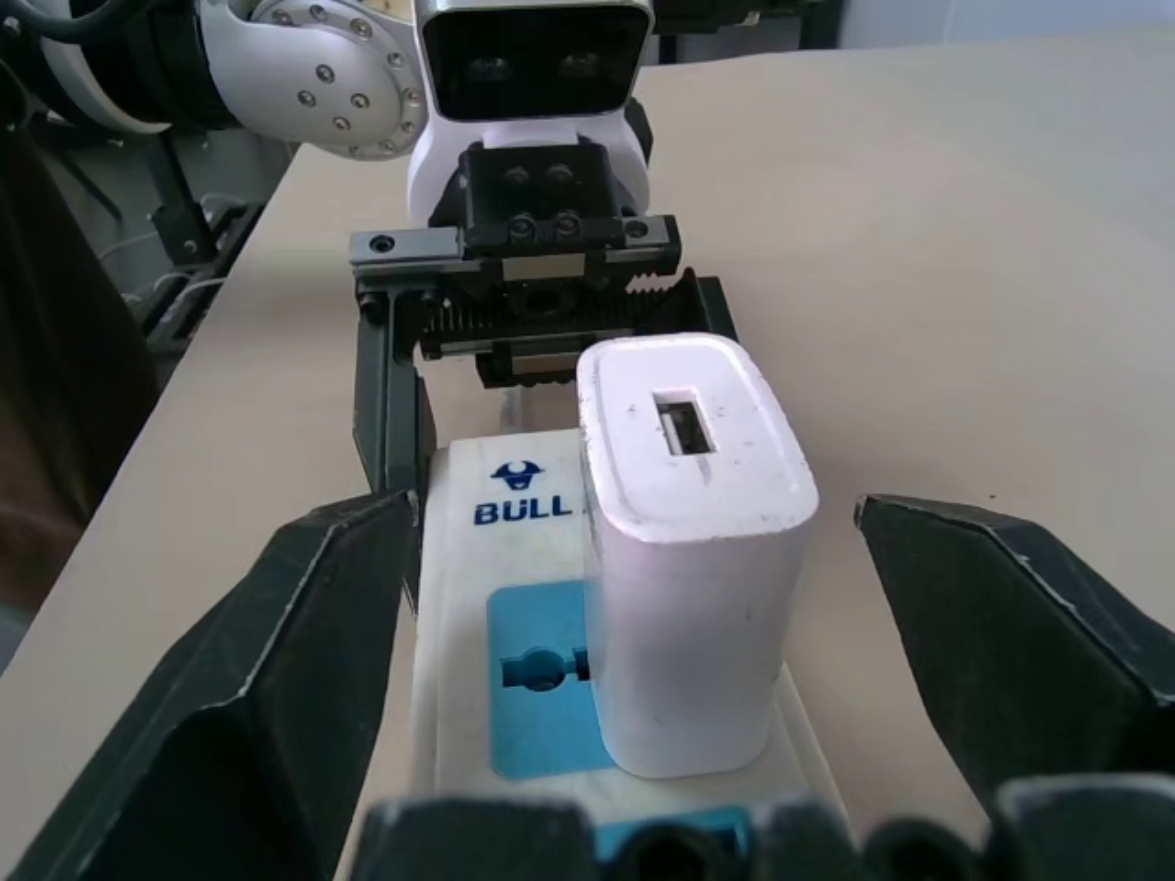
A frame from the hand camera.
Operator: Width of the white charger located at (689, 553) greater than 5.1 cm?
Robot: Nope.
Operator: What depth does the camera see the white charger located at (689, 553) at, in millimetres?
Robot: 81 mm.
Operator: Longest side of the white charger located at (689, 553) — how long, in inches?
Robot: 2.4 in.
